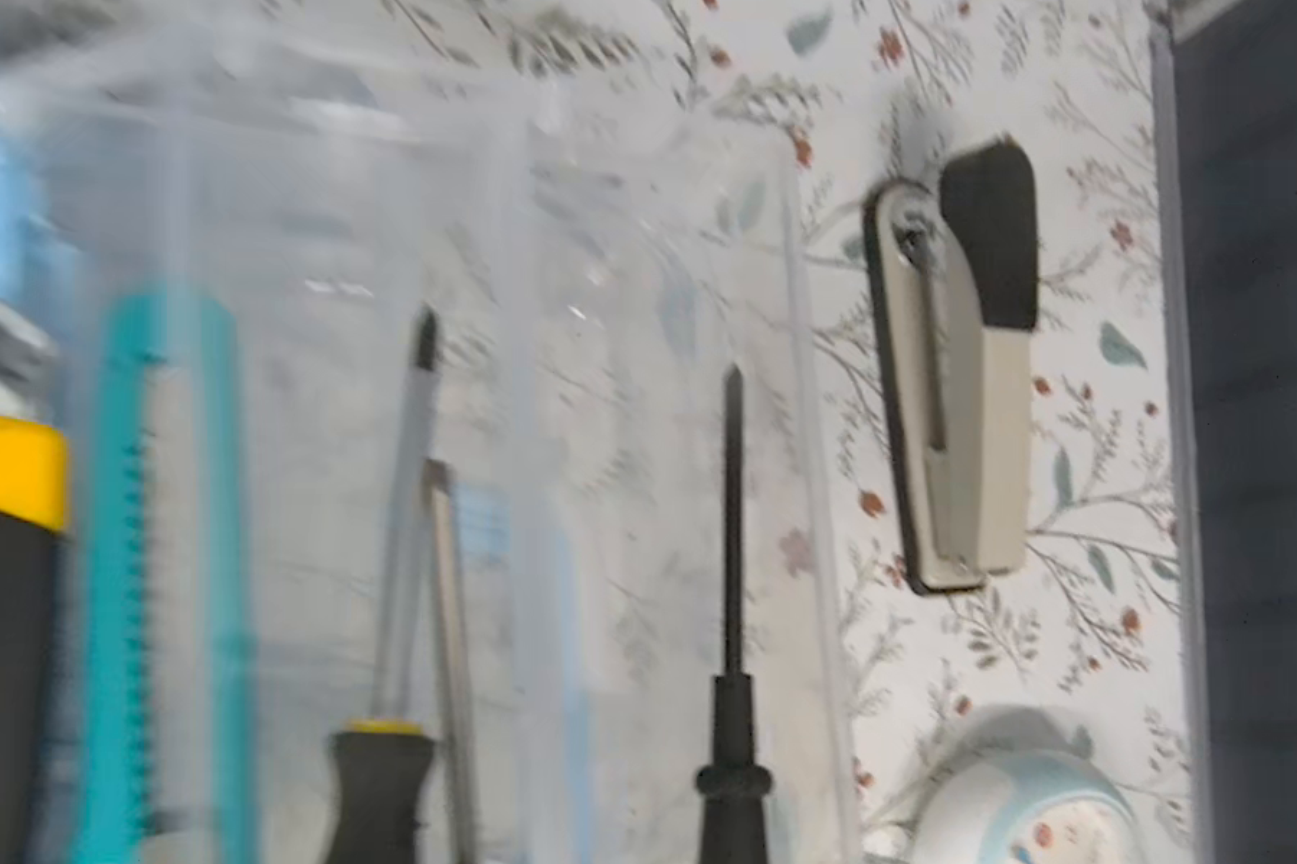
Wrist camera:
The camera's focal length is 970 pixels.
Do you think the stapler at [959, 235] is narrow enough for the gripper fingers if they open to 10 centimetres?
A) Yes
B) No
A)
Tell me: right or left, which way does the stapler have to move to be centred across the width of the photo?
A) left
B) right
A)
